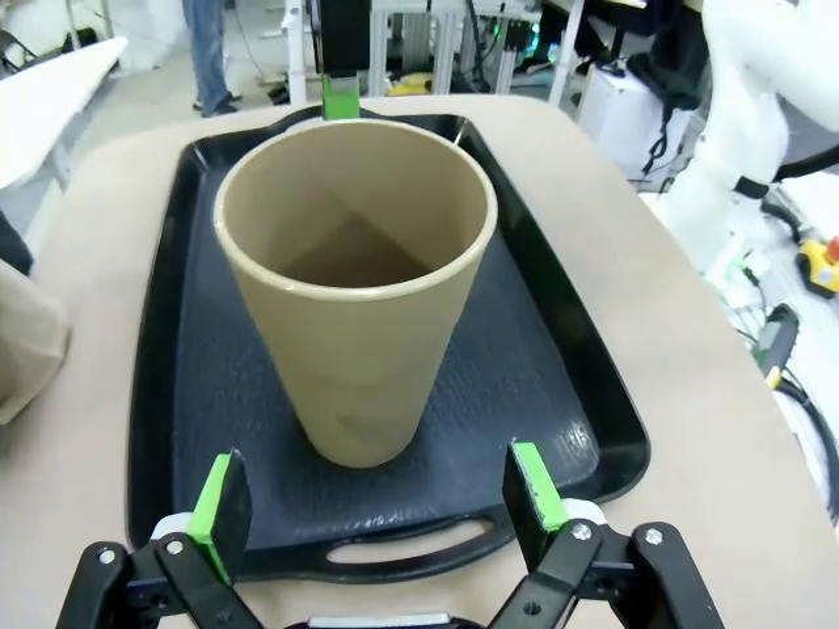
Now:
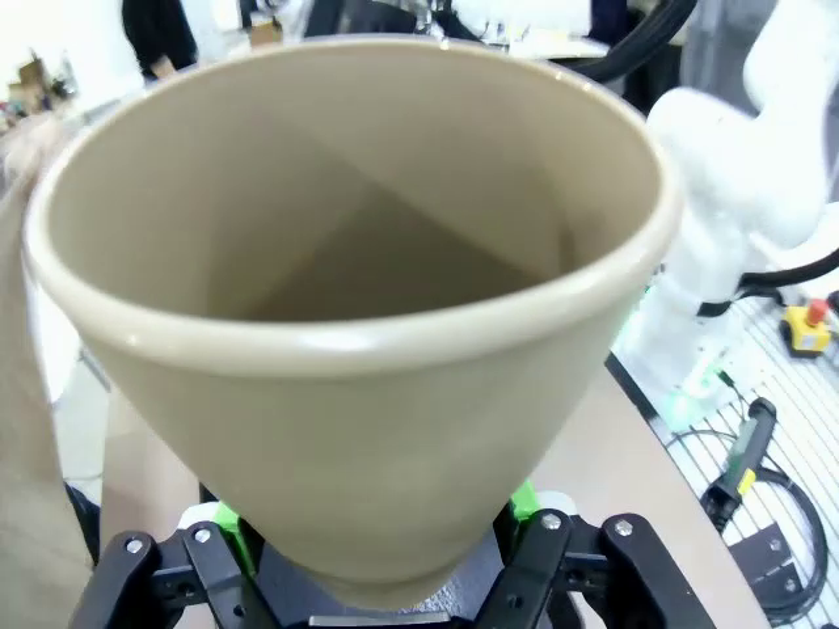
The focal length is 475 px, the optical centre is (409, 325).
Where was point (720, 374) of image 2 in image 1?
[745, 270]
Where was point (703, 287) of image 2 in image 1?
[746, 162]
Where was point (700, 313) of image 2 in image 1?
[737, 189]
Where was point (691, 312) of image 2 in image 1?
[729, 186]
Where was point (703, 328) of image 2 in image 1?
[737, 208]
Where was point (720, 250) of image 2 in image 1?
[764, 129]
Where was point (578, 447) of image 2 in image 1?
[621, 264]
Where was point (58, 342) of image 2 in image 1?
[36, 137]
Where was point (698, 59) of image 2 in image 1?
hidden
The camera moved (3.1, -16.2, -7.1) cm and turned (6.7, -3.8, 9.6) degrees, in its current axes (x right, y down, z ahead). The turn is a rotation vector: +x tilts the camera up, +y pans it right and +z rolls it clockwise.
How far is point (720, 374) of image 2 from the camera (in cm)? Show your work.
In image 1: (745, 270)
Lens distortion: too large to triangulate
Depth by eye ≈ 59.1 cm
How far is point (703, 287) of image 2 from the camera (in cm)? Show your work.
In image 1: (746, 162)
Lens distortion: too large to triangulate
Depth by eye ≈ 50.7 cm
